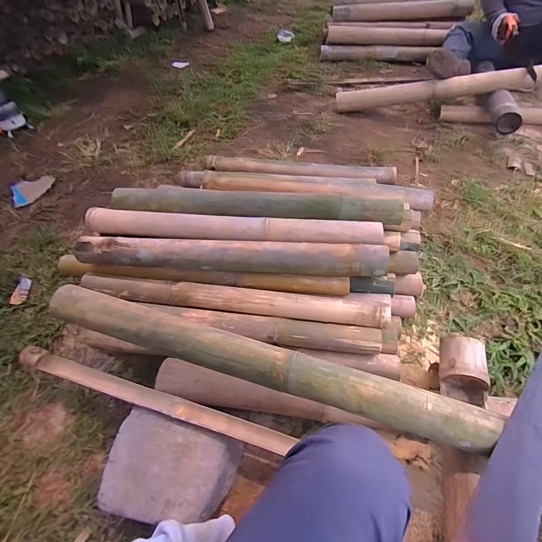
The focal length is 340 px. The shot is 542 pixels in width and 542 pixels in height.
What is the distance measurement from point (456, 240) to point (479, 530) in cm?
82.5

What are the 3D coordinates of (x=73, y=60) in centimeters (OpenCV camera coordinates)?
(-92.7, -99.8, 166.9)

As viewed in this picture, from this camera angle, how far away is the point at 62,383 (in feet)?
2.88

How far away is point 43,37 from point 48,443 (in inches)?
64.95

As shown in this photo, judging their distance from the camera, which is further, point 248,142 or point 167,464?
point 248,142

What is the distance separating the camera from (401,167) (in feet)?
4.27

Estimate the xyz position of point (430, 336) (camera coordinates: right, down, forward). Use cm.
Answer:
(42.1, 17.1, 88.0)

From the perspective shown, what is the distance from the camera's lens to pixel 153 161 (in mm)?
1378

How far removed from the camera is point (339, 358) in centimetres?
71.2

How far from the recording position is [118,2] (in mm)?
1802

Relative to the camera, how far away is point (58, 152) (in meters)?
1.38

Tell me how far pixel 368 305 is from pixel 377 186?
0.45 meters

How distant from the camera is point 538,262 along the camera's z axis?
1009 mm

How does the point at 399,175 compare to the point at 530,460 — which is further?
the point at 399,175

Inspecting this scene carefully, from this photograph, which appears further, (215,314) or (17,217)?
(17,217)

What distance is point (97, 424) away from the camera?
801 mm

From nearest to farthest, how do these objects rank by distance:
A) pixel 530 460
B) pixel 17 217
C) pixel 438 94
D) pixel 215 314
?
pixel 530 460 → pixel 215 314 → pixel 17 217 → pixel 438 94

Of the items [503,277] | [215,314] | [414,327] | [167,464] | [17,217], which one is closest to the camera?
[167,464]

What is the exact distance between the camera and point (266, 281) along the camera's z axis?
794mm

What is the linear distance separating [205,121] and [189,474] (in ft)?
4.39

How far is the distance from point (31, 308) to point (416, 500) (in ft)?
3.59

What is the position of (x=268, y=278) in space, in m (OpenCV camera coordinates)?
(-0.004, 0.016, 0.790)

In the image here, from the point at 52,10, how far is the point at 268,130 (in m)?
1.06
